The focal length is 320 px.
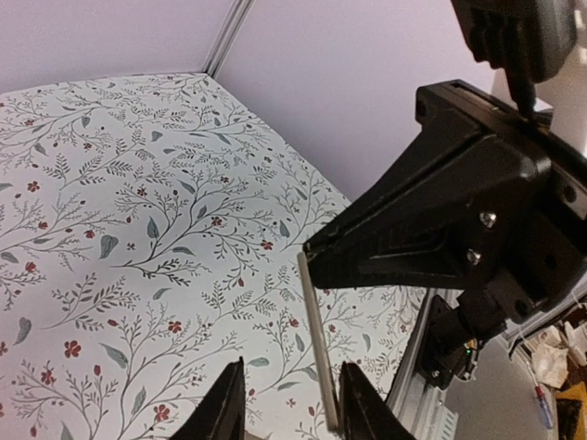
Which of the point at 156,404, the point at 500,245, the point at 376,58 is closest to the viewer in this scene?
the point at 500,245

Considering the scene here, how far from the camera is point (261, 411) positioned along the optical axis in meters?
0.270

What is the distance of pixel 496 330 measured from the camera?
1.238 feet

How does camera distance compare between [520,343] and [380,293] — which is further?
[520,343]

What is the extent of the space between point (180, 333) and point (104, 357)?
81 mm

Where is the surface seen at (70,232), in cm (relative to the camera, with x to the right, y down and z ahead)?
(-23.9, 1.5, 28.2)

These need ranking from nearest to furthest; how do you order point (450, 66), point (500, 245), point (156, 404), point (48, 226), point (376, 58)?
point (500, 245) < point (156, 404) < point (48, 226) < point (450, 66) < point (376, 58)

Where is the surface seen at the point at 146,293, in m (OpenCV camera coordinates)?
(-0.148, 0.075, 0.292)

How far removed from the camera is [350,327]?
40.6 centimetres

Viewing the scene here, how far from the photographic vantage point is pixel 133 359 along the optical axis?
0.794 ft

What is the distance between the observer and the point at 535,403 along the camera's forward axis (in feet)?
1.667

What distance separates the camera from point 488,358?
520mm

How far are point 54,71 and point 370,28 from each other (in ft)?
1.979

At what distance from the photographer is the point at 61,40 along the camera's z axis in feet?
1.210

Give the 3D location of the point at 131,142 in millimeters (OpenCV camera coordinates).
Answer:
(-241, -115, 418)

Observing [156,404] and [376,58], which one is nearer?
[156,404]

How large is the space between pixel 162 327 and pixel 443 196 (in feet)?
0.916

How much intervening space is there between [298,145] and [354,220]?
63.2cm

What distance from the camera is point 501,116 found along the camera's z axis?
98 mm

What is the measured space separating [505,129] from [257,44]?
71.7cm

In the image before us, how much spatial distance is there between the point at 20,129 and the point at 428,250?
1.625ft

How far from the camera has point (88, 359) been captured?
0.713ft

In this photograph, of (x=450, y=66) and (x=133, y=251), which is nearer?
(x=133, y=251)
